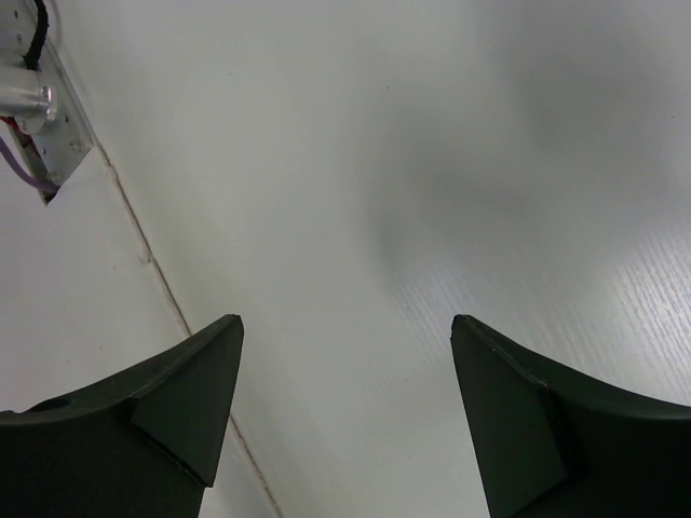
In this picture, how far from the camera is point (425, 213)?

27.0cm.

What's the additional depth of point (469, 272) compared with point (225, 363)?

13.4cm.

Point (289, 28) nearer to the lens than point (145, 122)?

Yes.

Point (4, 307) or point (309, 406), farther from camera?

Point (4, 307).

